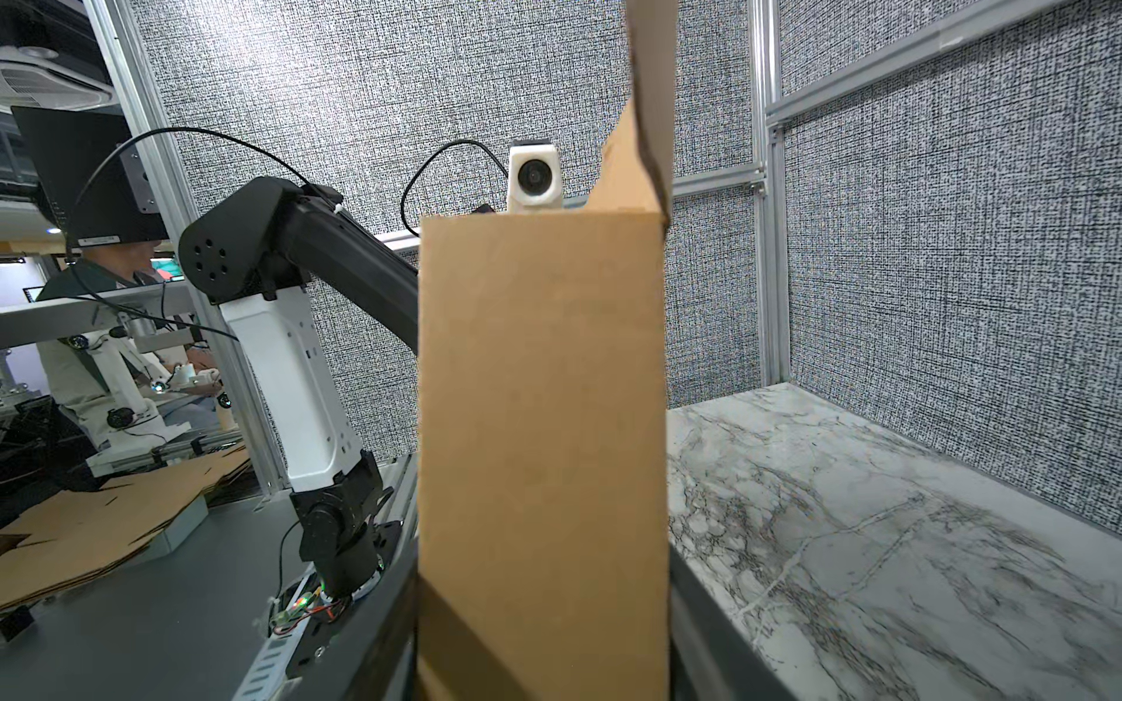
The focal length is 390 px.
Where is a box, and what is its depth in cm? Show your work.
Pixel: (543, 617)
Edge pixels: (420, 348), (664, 350)
Apparent span = √((664 - 420)² + (350 - 348)²) = 244 px
Actual span ≈ 5.0 cm
Distance from the camera = focal length × actual span / apparent span = 390 × 5.0 / 244 = 8.0 cm
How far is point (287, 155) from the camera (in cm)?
68.1
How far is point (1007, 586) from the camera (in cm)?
34.2
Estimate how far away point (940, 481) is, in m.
0.465
